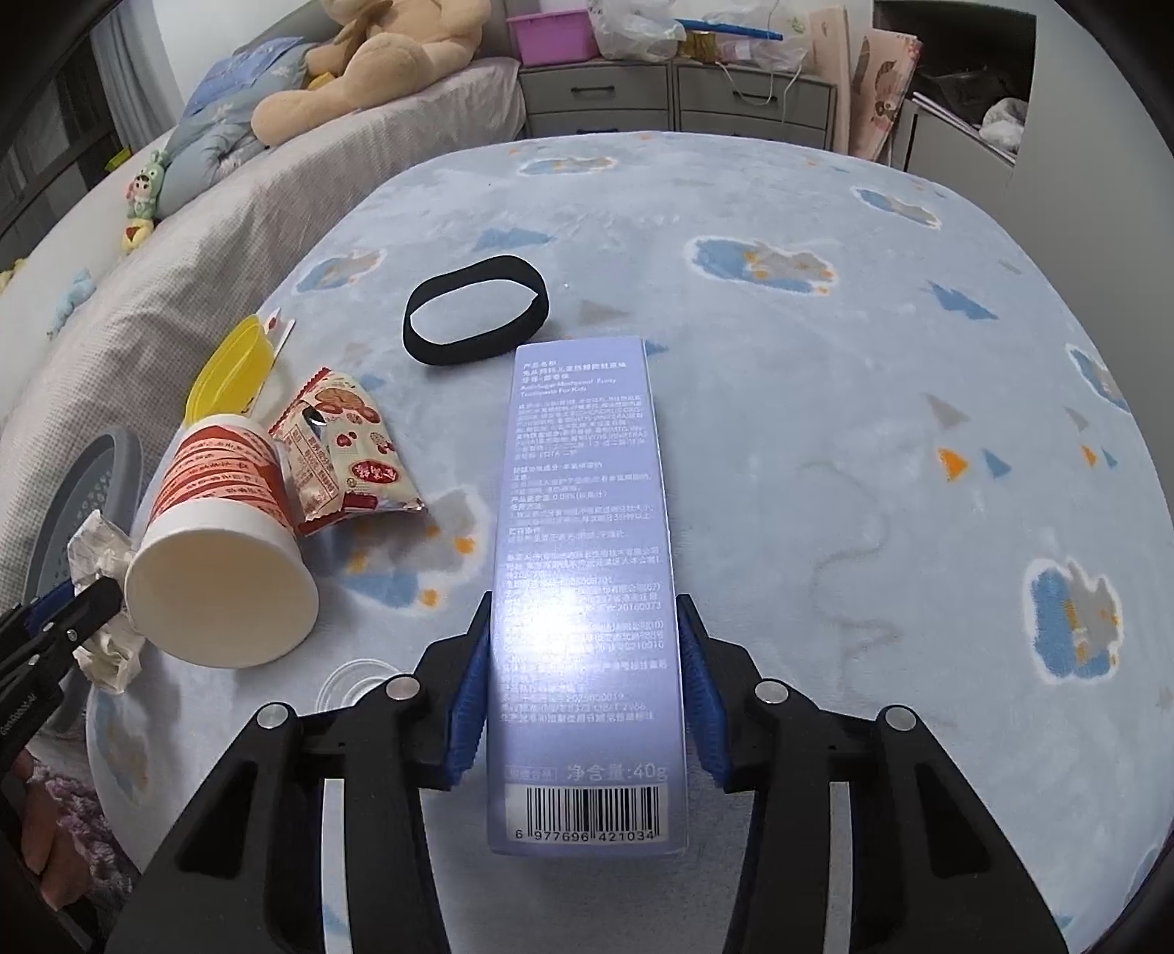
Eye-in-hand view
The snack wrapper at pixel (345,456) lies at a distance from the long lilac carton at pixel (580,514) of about 8.6 cm.
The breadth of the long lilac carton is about 4.3 cm.
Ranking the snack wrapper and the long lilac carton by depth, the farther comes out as the snack wrapper.
